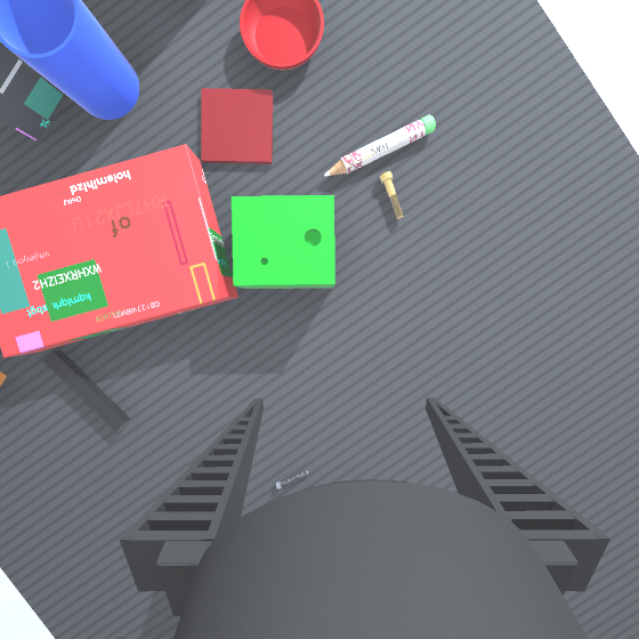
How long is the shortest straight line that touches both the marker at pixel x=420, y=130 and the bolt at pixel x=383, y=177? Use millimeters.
12
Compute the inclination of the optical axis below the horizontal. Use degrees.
87
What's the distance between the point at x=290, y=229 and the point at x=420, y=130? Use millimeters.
129
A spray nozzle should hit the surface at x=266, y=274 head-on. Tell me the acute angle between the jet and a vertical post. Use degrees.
0
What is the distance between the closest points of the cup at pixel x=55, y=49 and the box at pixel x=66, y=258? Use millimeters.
49
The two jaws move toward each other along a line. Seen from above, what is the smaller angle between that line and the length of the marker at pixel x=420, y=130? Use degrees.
25
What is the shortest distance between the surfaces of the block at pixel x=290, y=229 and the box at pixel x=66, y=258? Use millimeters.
8
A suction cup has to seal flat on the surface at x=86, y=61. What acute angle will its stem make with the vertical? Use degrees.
89
